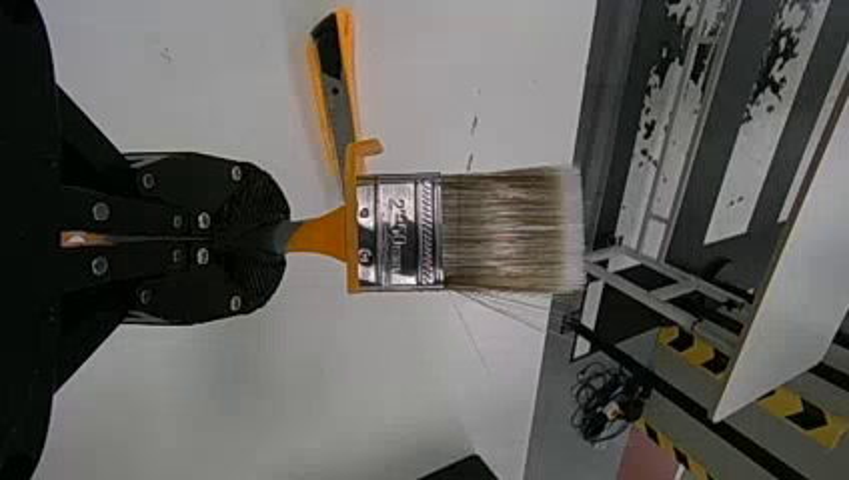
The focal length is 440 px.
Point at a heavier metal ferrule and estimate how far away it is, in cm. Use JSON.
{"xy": [399, 199], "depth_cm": 18.0}
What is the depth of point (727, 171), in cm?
206.3
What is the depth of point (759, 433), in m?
2.041
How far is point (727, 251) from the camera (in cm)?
237.7
